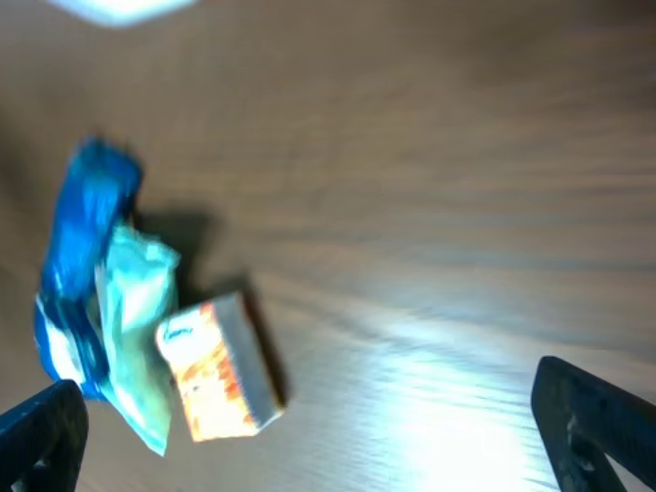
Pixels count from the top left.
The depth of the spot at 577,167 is 6.7 in.
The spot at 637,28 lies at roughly 6.2 in from the camera.
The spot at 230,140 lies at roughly 9.5 in from the camera.
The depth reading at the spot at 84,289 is 11.1 in.
